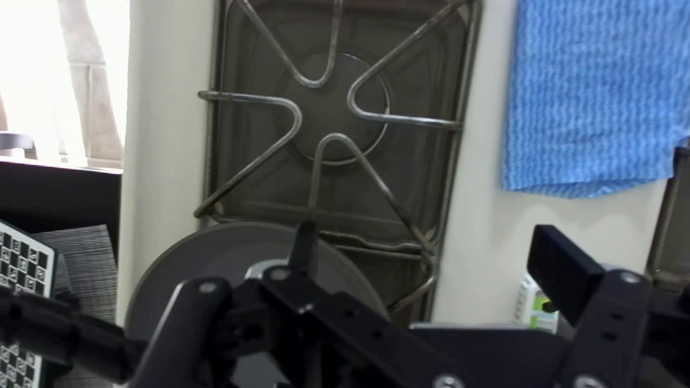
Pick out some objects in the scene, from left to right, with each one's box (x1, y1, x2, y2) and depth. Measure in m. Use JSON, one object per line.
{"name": "black white checkered board", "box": [0, 222, 56, 388], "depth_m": 0.519}
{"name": "dark gray round pan", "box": [125, 221, 387, 388], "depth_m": 0.312}
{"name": "metal stove burner grate", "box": [194, 0, 474, 312], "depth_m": 0.317}
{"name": "blue cloth", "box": [501, 0, 690, 198], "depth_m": 0.313}

